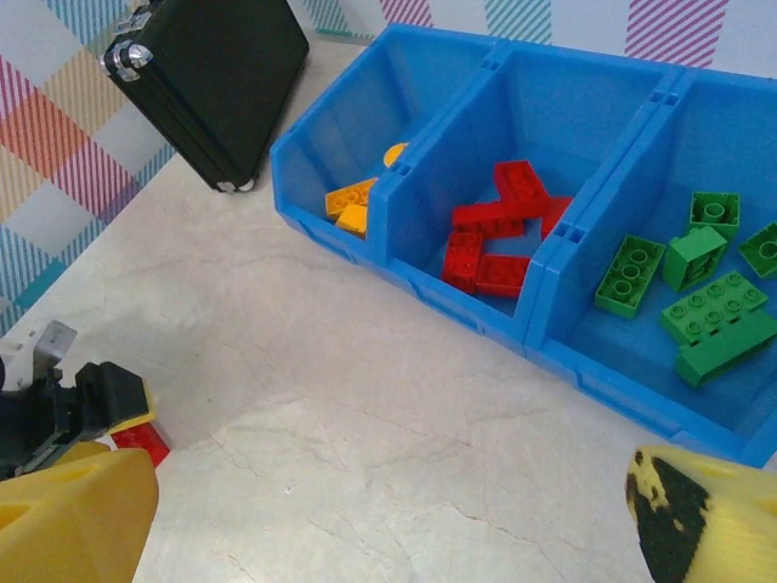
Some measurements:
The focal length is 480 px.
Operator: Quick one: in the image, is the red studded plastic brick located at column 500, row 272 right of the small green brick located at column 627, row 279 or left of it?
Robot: left
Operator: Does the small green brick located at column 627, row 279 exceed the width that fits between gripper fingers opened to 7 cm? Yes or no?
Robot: No.
